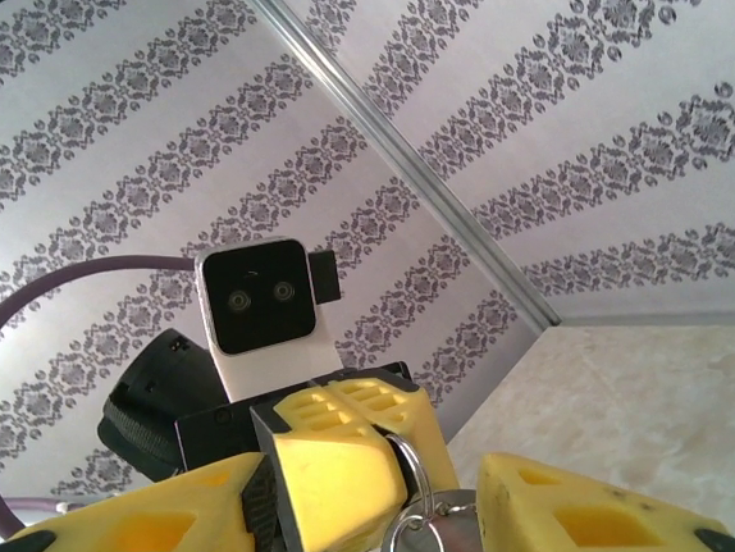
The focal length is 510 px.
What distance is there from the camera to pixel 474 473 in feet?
2.21

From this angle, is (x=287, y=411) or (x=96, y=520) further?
(x=287, y=411)

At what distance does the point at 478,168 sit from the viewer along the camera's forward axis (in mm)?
756

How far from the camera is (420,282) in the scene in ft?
2.84

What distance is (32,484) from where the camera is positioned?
69.3cm

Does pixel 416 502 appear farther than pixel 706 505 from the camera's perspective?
No

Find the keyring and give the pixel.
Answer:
(406,471)

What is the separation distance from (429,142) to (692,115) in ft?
1.34

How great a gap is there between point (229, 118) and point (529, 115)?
0.47 metres

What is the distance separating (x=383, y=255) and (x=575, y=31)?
1.498ft

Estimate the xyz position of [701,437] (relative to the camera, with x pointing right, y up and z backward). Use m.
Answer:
(0.306, -0.148, -0.451)

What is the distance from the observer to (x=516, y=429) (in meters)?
0.68

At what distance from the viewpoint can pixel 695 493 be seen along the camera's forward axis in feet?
1.35

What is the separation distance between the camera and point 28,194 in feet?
2.37

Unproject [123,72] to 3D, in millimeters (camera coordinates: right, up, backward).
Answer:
(-372, 310, -772)

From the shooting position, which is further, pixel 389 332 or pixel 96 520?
pixel 389 332

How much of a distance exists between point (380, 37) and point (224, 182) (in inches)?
12.57

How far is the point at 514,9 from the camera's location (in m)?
0.52
